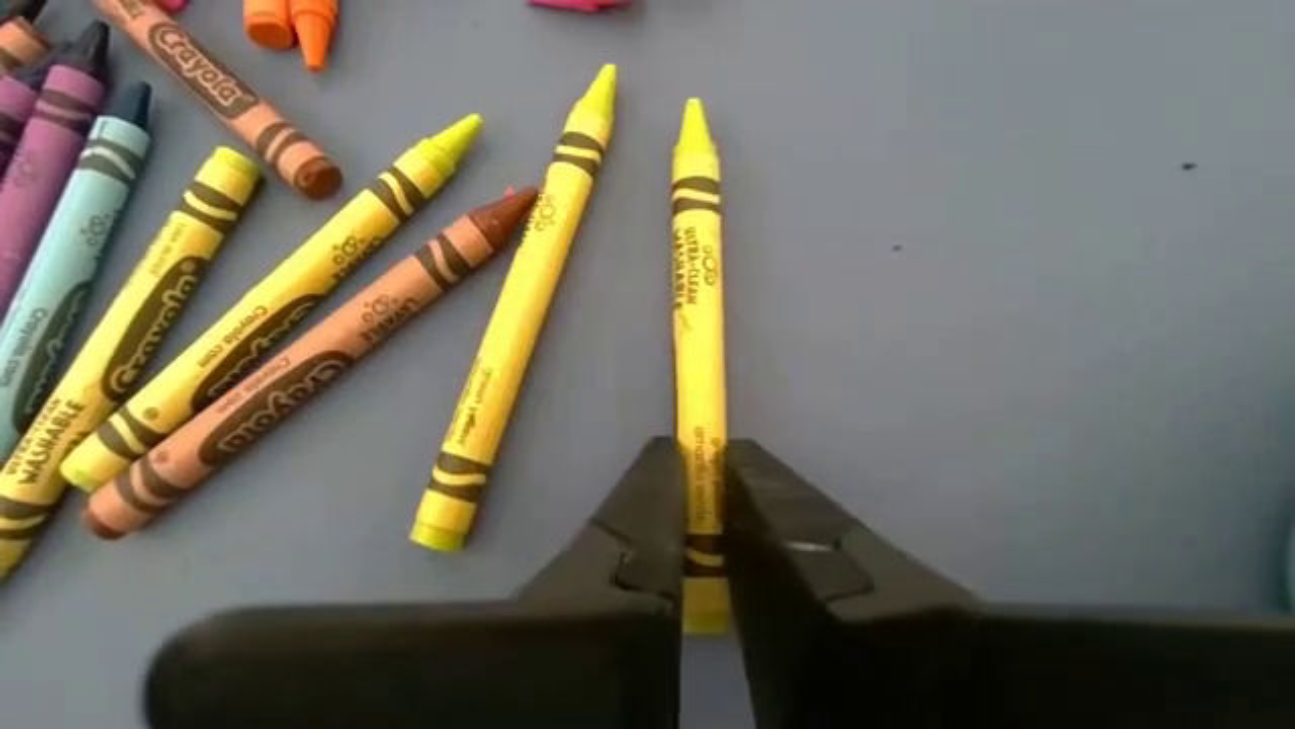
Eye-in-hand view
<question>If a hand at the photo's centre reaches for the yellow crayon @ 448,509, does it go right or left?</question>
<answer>left</answer>
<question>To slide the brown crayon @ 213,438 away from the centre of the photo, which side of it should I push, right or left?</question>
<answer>right</answer>
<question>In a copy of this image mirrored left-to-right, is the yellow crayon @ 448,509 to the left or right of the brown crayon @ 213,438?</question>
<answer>left</answer>
